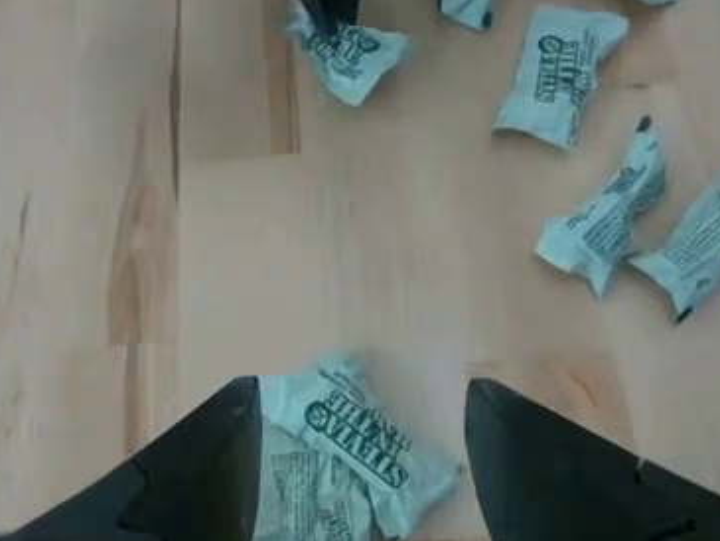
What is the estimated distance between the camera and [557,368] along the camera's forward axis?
0.191 meters

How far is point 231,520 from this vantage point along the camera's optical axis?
8.1 cm

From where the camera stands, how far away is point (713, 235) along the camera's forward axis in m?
0.196

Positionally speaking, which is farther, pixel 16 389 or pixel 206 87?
pixel 206 87

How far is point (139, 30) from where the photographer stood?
247 millimetres

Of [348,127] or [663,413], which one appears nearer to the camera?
[663,413]

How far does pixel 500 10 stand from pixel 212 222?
13.3cm

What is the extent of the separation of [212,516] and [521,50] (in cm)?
21.1

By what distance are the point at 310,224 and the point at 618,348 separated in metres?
0.101

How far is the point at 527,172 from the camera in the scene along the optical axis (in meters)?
0.217

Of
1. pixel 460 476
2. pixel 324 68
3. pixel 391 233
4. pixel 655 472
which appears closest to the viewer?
pixel 655 472

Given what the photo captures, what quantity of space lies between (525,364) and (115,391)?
0.124 metres

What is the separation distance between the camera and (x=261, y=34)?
0.244 meters

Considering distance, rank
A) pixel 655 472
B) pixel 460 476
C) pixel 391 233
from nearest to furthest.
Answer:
pixel 655 472
pixel 460 476
pixel 391 233

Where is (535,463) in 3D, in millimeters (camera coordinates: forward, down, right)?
(81, 24, 22)

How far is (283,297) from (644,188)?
114 millimetres

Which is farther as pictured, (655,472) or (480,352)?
(480,352)

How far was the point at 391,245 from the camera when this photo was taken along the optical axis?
20.8 centimetres

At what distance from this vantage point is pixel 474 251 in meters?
0.206

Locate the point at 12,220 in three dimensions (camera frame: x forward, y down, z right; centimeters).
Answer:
(21.5, -1.8, -12.2)

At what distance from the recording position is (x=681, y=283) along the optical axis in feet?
0.629

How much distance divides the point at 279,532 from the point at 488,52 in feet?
0.582

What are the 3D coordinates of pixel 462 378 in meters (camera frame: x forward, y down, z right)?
(0.191, 0.032, 0.030)
